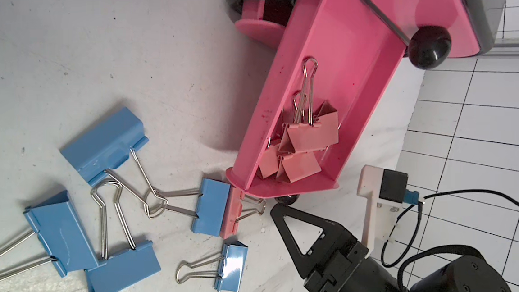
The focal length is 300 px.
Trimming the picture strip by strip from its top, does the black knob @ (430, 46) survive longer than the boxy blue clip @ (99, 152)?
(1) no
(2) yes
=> (1) no
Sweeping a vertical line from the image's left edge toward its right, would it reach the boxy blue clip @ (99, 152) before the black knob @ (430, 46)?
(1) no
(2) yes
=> (2) yes
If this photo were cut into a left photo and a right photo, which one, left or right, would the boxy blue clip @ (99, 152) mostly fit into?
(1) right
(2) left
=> (2) left
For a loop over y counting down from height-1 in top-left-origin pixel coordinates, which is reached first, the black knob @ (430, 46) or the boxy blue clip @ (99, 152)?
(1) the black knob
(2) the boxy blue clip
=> (2) the boxy blue clip
